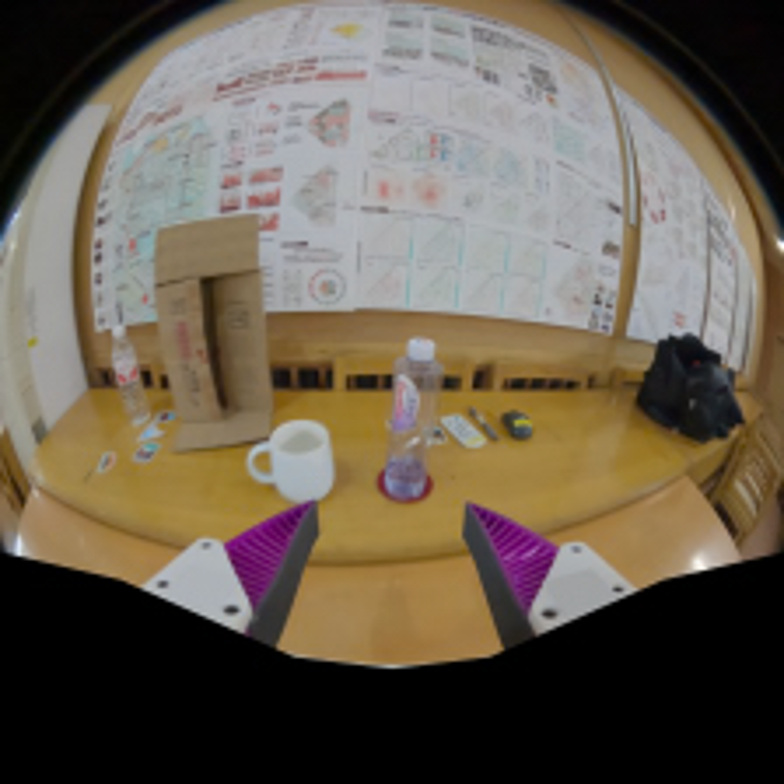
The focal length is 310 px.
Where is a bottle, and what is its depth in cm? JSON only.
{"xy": [418, 372], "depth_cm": 34.8}
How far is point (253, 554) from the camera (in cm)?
9.7
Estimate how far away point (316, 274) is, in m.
0.644
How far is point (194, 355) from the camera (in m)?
0.486
